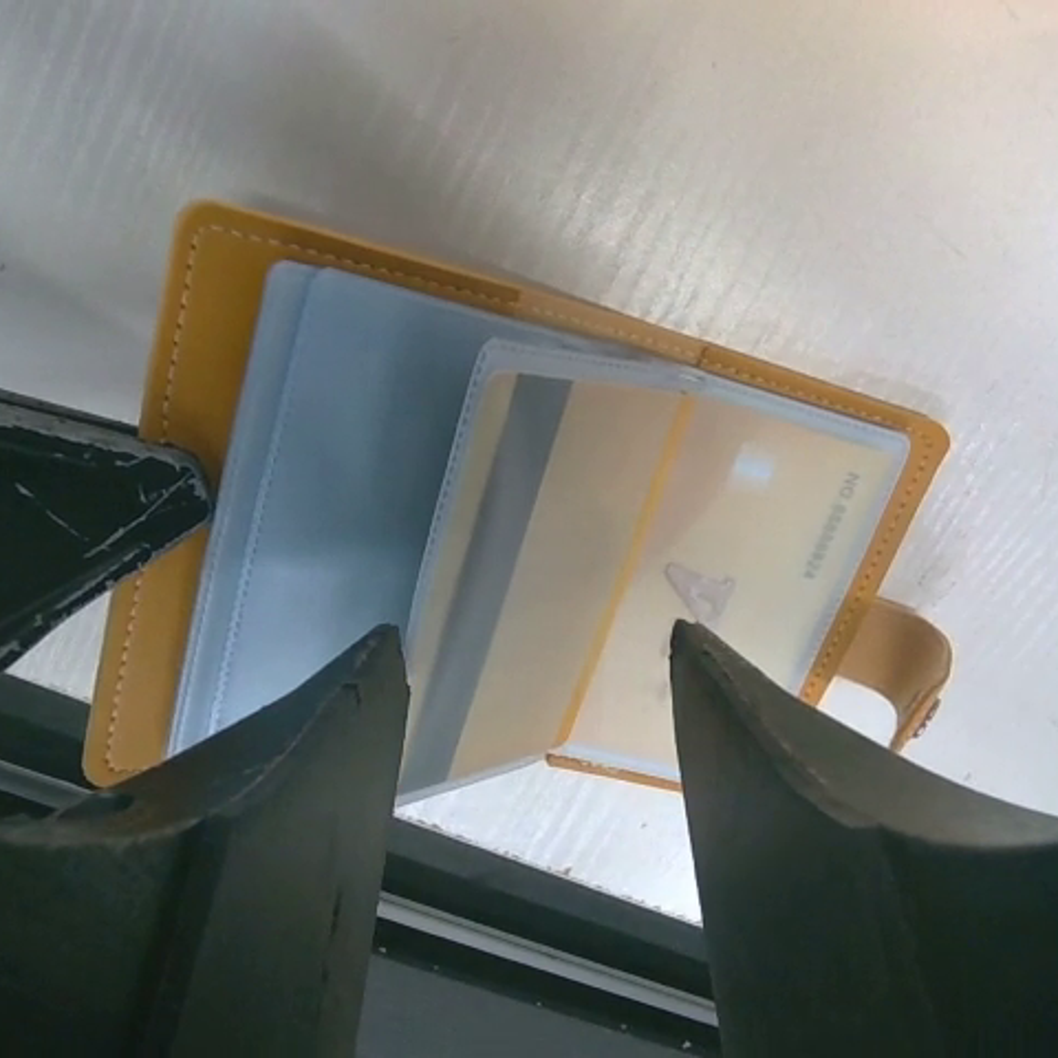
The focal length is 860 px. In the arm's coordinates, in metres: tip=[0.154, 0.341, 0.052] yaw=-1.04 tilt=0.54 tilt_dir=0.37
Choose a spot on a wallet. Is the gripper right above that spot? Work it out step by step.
Wallet: pixel (497, 468)
Where the gripper would land: (531, 600)
Error right in the picture ≈ -0.007 m
Error up in the picture ≈ 0.028 m
Picture right, in the arm's axes = (cos(yaw), sin(yaw)) = (cos(-1.04), sin(-1.04)) = (0.506, -0.862)
Picture up, in the arm's axes = (-sin(yaw), cos(yaw)) = (0.862, 0.506)
Move = error right × picture right + error up × picture up = -0.007 × (0.506, -0.862) + 0.028 × (0.862, 0.506) = (0.021, 0.020) m
Goal = tip + move = (0.154, 0.341) + (0.021, 0.020) = (0.175, 0.361) m
Length of the move = √(0.021² + 0.020²) = 0.029 m
Lined up (within 0.02 m)? 0.029 ≥ 0.02, so no
